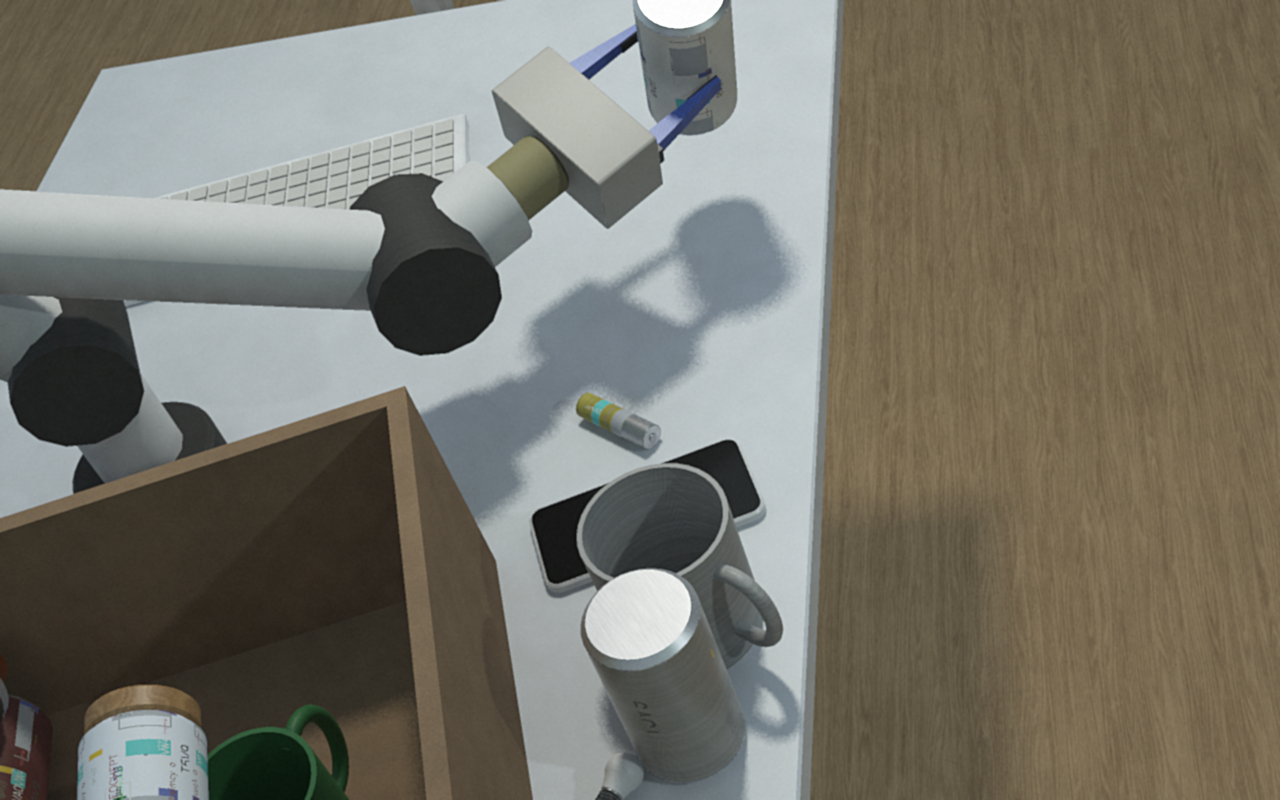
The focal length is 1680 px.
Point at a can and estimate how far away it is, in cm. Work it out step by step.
Location: (687, 57)
Endpoints: (642, 69), (735, 63)
Span in pixels = sqrt((735 - 642)^2 + (69 - 63)^2) = 93 px
Physical span ≈ 6.5 cm
Distance from the camera = focal length * physical span / span in pixels = 1680 * 6.5 / 93 = 117.4 cm
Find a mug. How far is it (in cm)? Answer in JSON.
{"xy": [672, 538], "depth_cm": 104.2}
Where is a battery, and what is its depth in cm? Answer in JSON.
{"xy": [618, 420], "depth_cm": 114.5}
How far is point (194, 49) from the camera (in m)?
3.61
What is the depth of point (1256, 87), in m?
2.64
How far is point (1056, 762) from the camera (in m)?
1.94
